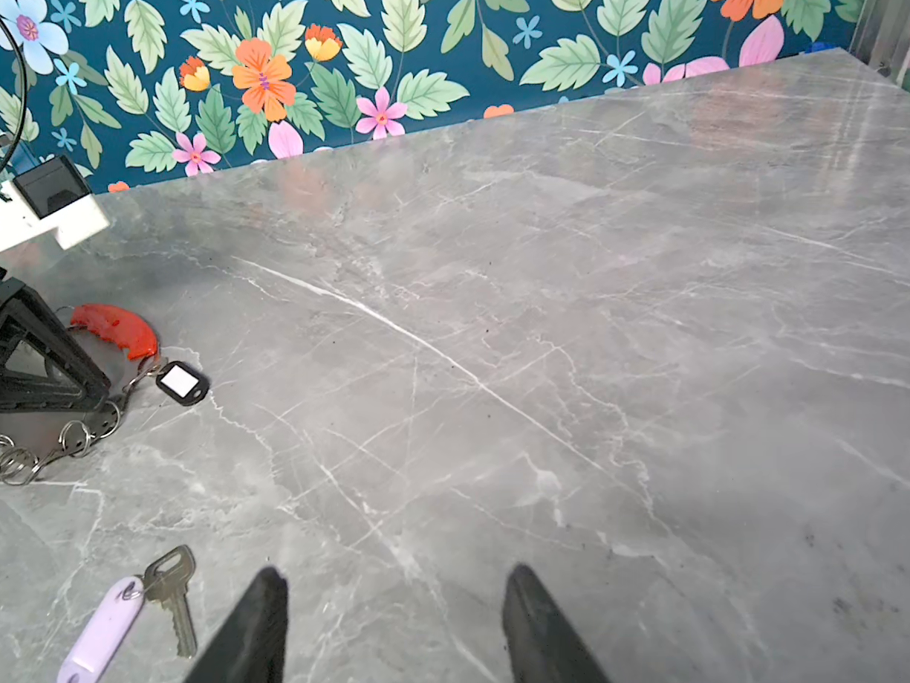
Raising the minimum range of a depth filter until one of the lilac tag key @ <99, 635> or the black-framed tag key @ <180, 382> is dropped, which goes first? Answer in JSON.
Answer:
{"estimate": "the lilac tag key"}
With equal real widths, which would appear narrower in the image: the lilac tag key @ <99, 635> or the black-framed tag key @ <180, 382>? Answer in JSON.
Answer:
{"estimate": "the black-framed tag key"}
